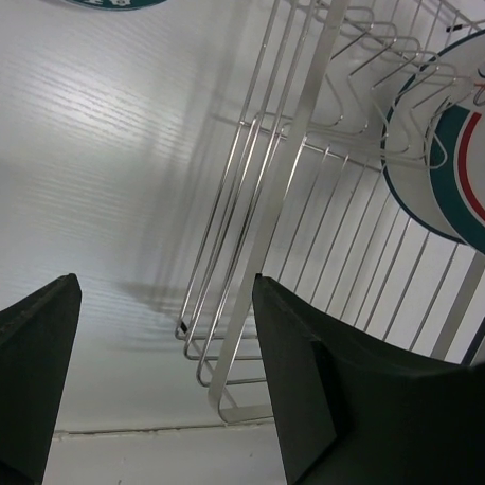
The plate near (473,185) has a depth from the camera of 355mm.
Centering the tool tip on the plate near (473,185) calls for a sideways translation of 259mm right.
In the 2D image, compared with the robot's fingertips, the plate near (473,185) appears higher.
